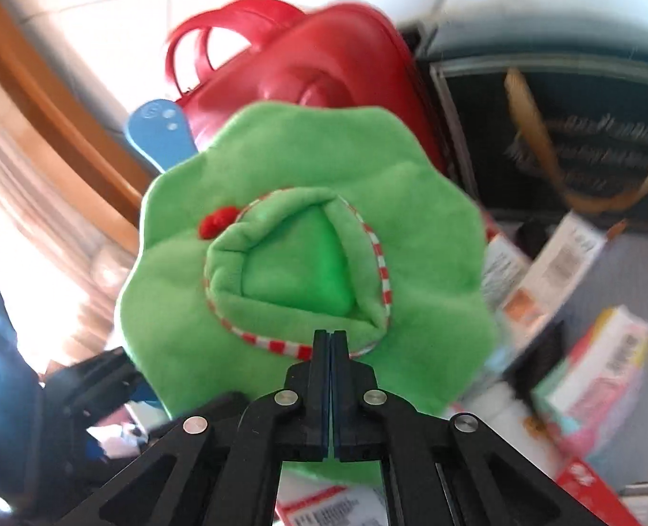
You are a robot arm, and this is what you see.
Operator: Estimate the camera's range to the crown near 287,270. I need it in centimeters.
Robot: 13.5 centimeters.
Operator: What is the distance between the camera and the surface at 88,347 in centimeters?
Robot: 116.2 centimeters.
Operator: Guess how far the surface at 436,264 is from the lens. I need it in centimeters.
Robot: 14.7 centimeters.
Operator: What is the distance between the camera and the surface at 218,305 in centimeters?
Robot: 13.2 centimeters.
